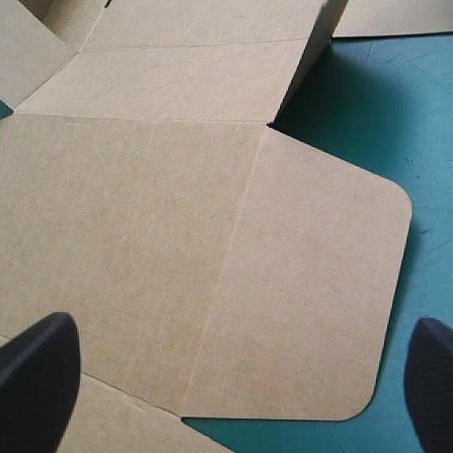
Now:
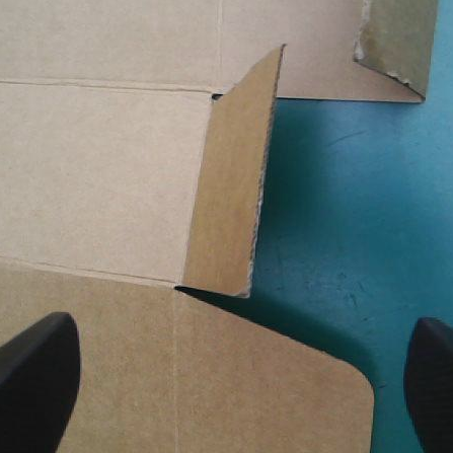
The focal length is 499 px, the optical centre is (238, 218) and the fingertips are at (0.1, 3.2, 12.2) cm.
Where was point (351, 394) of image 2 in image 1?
[389, 206]
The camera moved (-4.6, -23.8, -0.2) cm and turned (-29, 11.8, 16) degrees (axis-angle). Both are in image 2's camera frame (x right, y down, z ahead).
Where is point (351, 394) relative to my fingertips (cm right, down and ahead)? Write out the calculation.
Match in image 1: (389, 206)
Lens distortion: small
With the camera's turn undone = (389, 206) rotated by (29, -11.8, -16) degrees = (248, -100)
Disparity in y = -100 - 394 = -494 px
Pixels from centre = -100 - 218 = -318 px
Depth = (focal length × move down - pixels from centre × move ahead) / disparity = (499 × (-23.8) - (-318) × (-0.2)) / (-494) = (-11876.2 - 63.6) / (-494) = -11939.8 / (-494) = 24.2 cm
Right of the camera = (x - centre x) × depth / focal length = (351 - 238) × 24.2 / 499 = 5.5 cm
Down from the camera = (y - centre y) × depth / focal length = (394 - 218) × 24.2 / 499 = 8.5 cm
From the fingertips = (right, down, depth) - fingertips = (5.5, 8.5, 24.2) - (0.1, 3.2, 12.2) = (5.4, 5.3, 12.0) cm
Is that point where the fingertips would close? no
